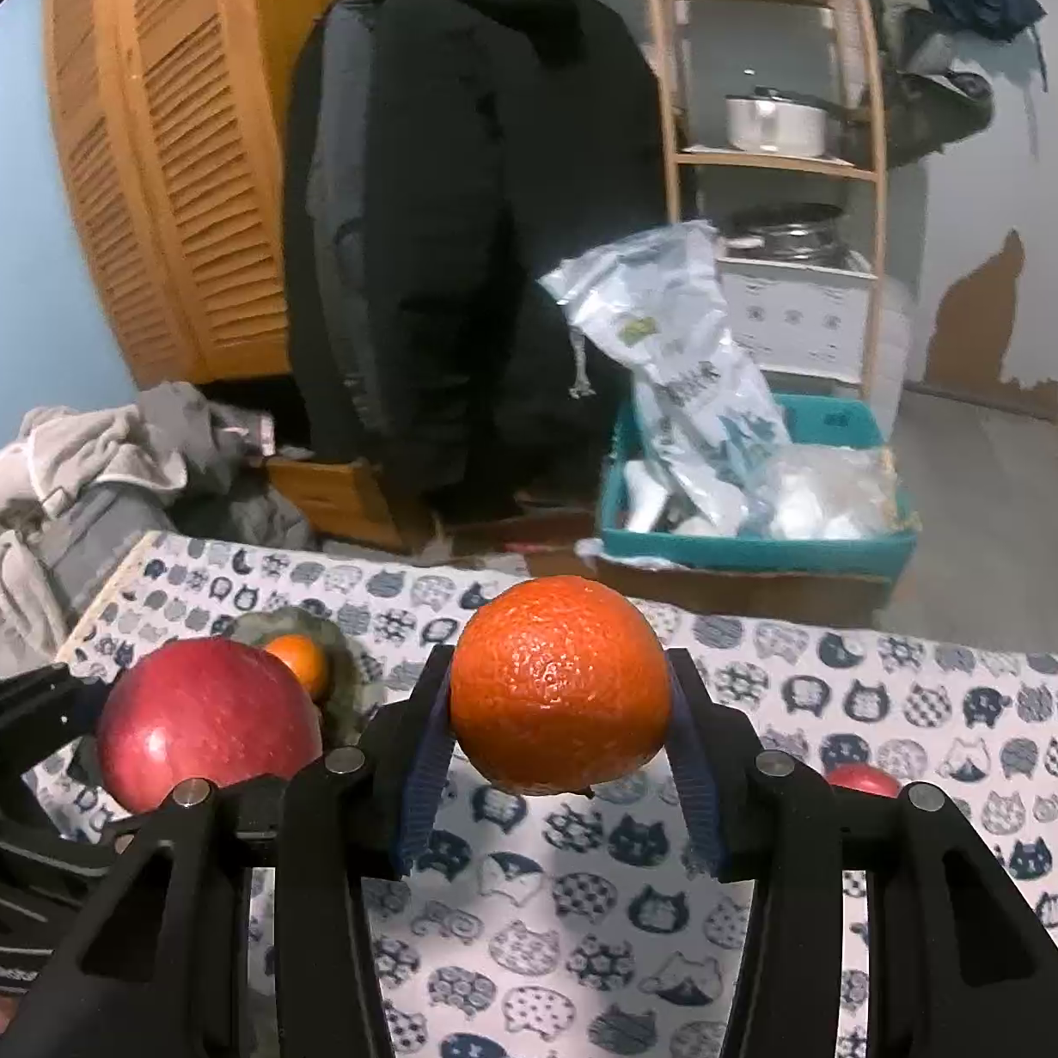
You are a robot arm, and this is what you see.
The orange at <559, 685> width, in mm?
Around 42 millimeters.
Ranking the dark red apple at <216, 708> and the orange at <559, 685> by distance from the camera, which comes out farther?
The dark red apple.
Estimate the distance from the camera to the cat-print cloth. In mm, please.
Around 258 millimeters.
